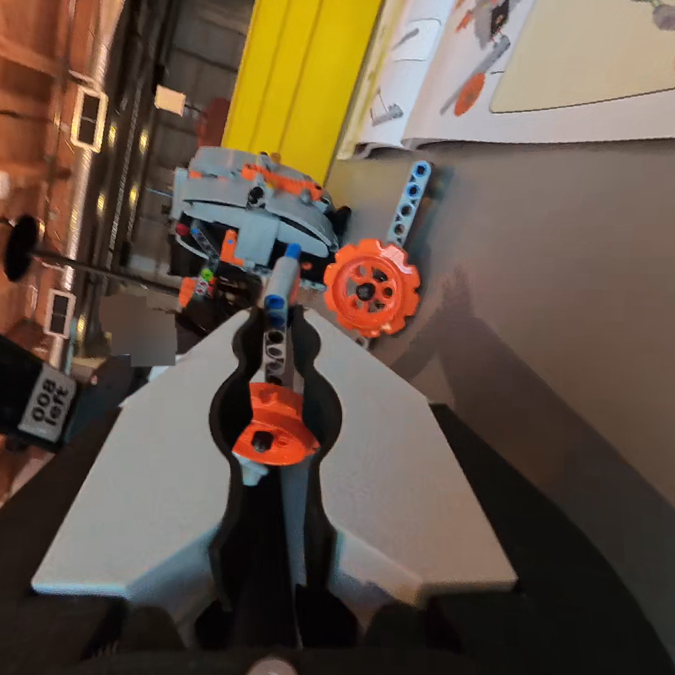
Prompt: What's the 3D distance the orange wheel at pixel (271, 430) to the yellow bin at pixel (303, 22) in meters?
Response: Approx. 0.395 metres

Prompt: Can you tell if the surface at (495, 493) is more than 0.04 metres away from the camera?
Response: Yes

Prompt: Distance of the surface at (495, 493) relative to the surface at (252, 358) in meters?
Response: Approx. 0.069 metres

